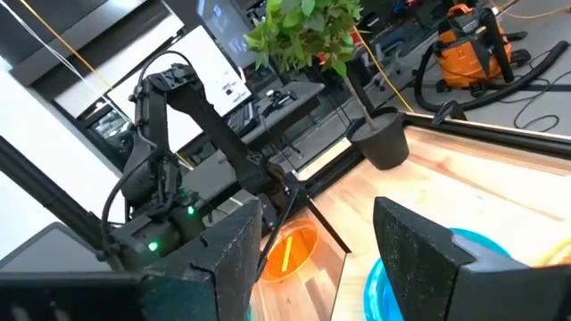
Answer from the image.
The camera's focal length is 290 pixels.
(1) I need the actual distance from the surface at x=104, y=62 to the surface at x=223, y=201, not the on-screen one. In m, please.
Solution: 3.0 m
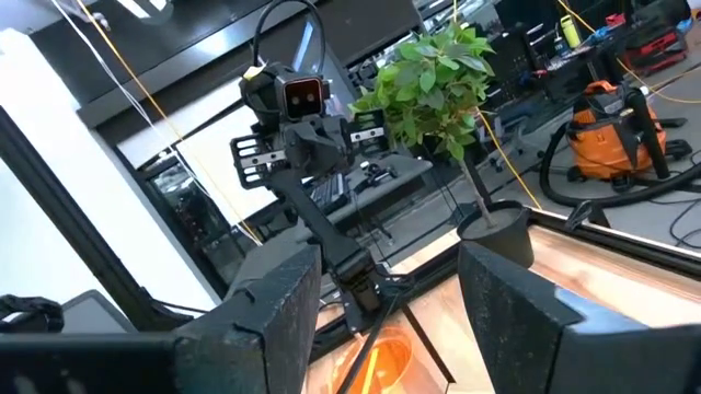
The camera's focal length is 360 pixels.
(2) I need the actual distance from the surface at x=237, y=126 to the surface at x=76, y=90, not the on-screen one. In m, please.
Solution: 1.5 m
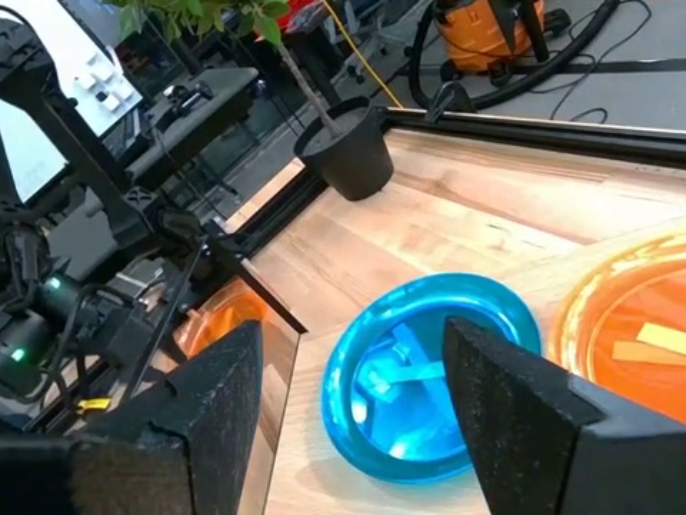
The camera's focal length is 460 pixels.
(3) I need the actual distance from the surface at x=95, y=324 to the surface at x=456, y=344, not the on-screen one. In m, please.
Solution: 0.4 m
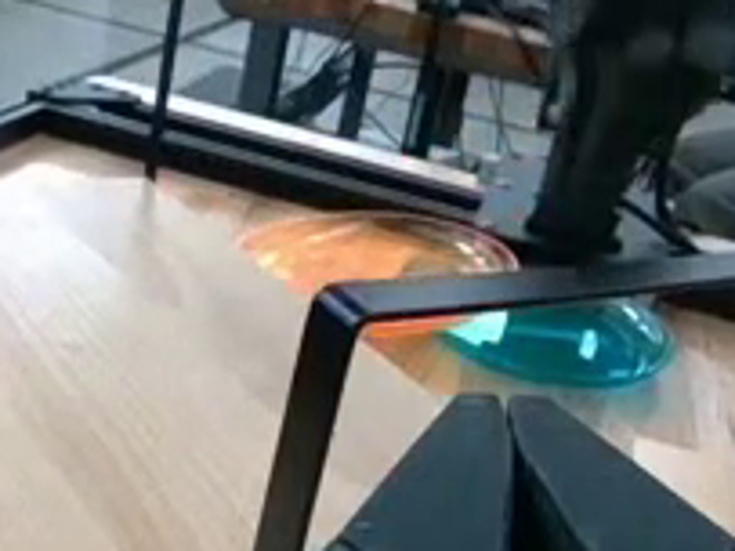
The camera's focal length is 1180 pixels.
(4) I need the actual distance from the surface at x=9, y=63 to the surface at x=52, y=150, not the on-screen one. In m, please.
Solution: 3.3 m
